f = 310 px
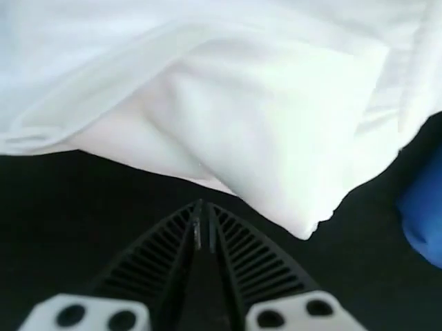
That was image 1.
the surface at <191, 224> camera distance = 4.6 inches.
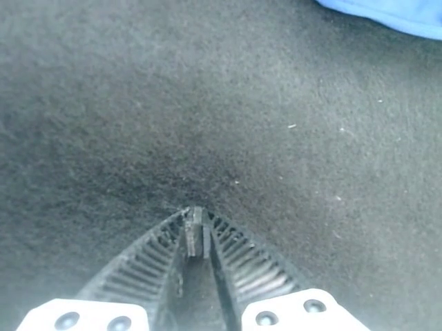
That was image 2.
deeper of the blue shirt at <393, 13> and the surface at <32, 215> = The blue shirt at <393, 13>.
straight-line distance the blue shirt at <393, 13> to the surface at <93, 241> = 6.3 inches.
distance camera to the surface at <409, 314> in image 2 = 5.6 inches.
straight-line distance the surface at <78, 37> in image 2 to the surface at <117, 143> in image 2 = 1.7 inches.
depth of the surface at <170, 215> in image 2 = 4.9 inches.
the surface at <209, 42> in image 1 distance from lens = 4.9 inches.
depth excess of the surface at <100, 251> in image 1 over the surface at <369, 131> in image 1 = 2.0 inches.
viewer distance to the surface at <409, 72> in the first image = 5.3 inches.
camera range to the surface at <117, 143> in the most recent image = 4.8 inches.
